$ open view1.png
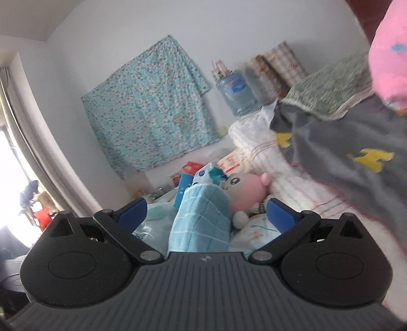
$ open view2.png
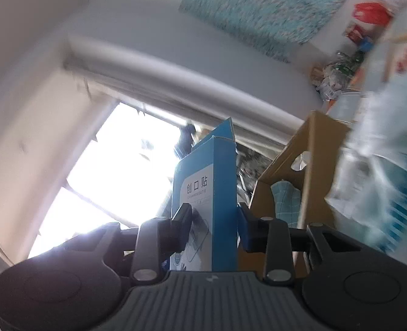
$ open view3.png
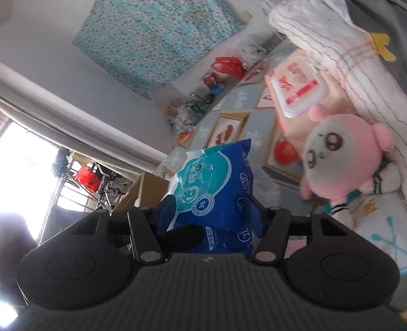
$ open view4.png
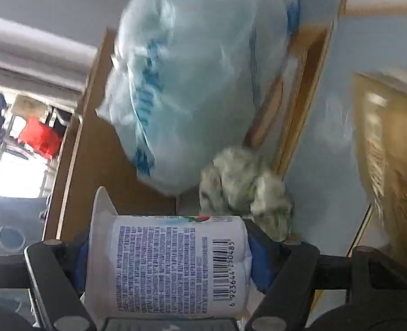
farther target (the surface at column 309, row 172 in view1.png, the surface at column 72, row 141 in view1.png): the surface at column 72, row 141 in view1.png
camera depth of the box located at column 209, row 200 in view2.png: 13 cm
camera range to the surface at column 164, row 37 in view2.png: 162 cm
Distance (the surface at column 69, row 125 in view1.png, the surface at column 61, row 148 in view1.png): 32 cm
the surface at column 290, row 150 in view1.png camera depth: 34 cm
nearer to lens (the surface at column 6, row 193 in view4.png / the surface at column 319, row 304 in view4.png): the surface at column 319, row 304 in view4.png
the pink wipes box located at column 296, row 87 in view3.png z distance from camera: 24 cm
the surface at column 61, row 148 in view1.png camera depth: 137 cm
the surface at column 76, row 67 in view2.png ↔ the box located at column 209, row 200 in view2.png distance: 237 cm
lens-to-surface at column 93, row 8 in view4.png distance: 164 cm
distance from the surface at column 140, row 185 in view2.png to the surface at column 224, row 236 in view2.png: 293 cm
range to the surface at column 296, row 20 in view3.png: 25 cm
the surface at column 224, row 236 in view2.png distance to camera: 12 cm
